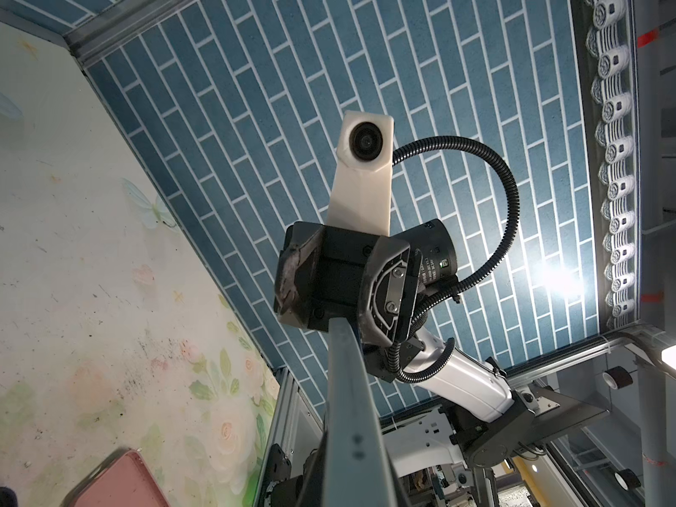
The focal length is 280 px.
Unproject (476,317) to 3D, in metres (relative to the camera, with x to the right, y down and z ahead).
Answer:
(0.363, 0.159, 0.714)

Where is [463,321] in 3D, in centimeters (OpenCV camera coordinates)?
(33.0, 17.0, 71.8)

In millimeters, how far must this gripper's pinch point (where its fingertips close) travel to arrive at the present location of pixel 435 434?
412

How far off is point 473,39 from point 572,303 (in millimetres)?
629

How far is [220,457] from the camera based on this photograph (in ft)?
1.396

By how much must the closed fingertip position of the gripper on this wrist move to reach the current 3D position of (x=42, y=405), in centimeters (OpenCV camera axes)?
(-27.6, 7.3, 17.3)

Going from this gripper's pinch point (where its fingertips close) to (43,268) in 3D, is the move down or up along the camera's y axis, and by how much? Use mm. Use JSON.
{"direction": "up", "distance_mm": 43}

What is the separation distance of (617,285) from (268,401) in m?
0.899

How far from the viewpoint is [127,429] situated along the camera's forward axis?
0.322 meters

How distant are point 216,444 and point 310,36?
67.3 centimetres

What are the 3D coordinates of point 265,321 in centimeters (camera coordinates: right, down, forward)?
(-18.3, 16.7, 72.4)

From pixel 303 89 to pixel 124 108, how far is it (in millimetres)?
348

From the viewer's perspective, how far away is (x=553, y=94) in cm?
57.1

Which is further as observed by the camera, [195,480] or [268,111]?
[268,111]

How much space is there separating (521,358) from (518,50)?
683 millimetres

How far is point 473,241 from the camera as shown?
0.655 m

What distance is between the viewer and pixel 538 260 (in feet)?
2.190

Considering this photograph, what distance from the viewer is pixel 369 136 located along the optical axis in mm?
173

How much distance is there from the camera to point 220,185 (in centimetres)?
63.0

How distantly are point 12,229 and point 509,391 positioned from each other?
1.986 feet

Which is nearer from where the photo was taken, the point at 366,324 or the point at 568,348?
the point at 366,324

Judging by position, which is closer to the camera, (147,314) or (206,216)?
(147,314)

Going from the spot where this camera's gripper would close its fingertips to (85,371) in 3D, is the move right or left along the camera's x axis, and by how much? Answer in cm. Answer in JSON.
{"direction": "left", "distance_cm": 27.5}

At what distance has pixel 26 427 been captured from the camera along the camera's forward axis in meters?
0.246

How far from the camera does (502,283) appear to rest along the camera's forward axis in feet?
2.252

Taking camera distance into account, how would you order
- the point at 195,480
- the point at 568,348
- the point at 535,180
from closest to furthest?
the point at 195,480
the point at 535,180
the point at 568,348

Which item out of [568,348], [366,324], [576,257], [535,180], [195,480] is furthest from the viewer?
[568,348]
